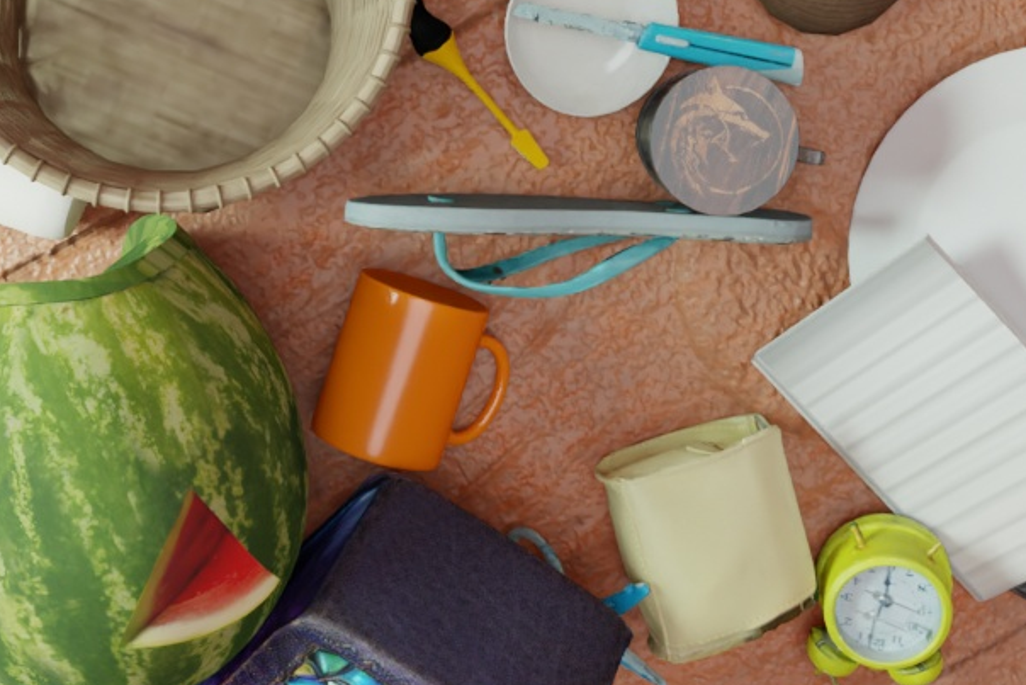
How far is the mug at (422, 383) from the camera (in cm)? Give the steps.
Edge pixels: (446, 287), (388, 469)
True size across the line of sight ~ 11.1 cm
Size in pixels = sqrt((446 - 388)**2 + (469 - 287)**2) = 191 px
Focal length ~ 1560 px
Distance from the camera = focal length * true size / size in pixels = 1560 * 11.1 / 191 = 90.7 cm
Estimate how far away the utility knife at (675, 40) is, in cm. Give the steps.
Edge pixels: (516, 3), (803, 69)
True size across the line of sight ~ 16.9 cm
Size in pixels = sqrt((803 - 516)**2 + (69 - 3)**2) = 294 px
Distance from the camera = focal length * true size / size in pixels = 1560 * 16.9 / 294 = 89.7 cm
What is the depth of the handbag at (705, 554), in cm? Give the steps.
Edge pixels: (678, 429), (743, 643)
True size across the line of sight ~ 13.2 cm
Size in pixels = sqrt((743 - 678)**2 + (643 - 429)**2) = 224 px
Distance from the camera = focal length * true size / size in pixels = 1560 * 13.2 / 224 = 91.9 cm
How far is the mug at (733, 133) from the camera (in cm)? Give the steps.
Edge pixels: (637, 141), (800, 141)
True size across the line of sight ~ 9.2 cm
Size in pixels = 800 - 637 = 163 px
Distance from the camera = focal length * true size / size in pixels = 1560 * 9.2 / 163 = 88.0 cm
